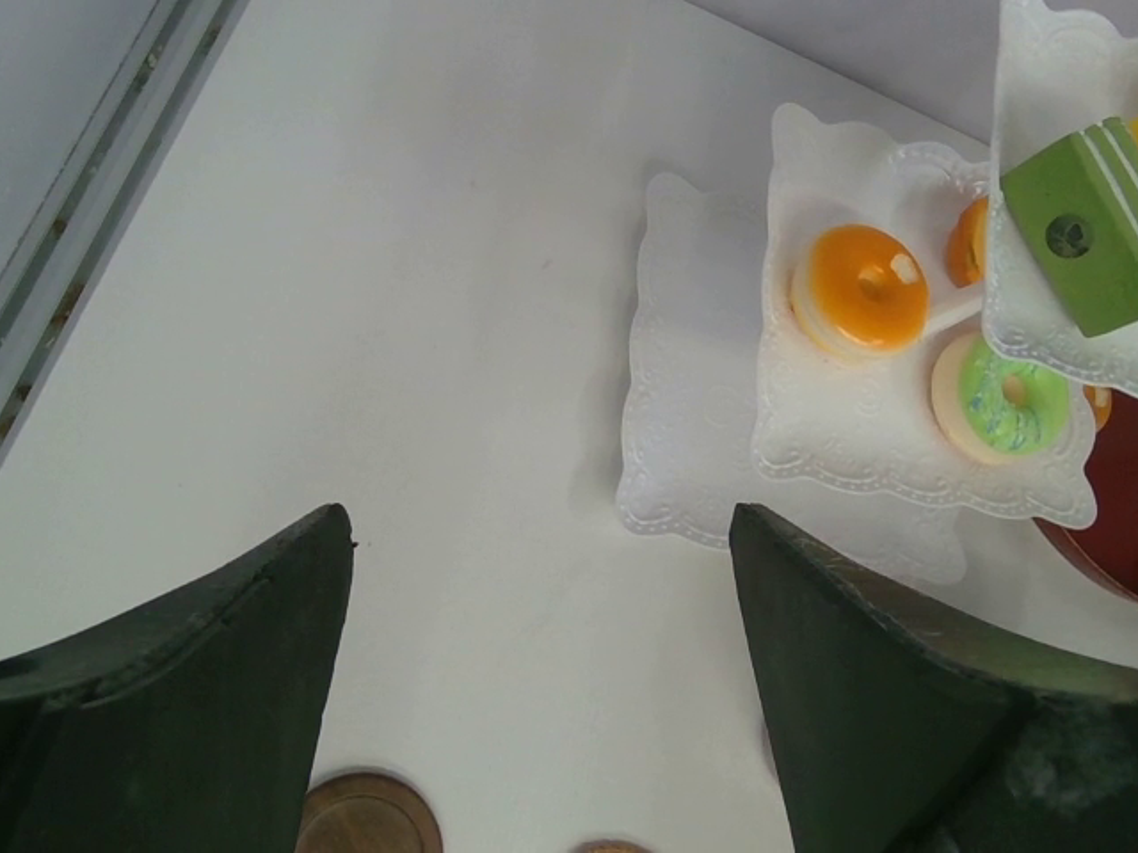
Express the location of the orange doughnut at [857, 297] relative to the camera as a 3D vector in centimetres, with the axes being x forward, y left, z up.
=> 35.8, -14.5, 6.2
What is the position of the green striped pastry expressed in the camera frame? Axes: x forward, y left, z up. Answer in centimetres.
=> 24.7, -18.1, 6.3
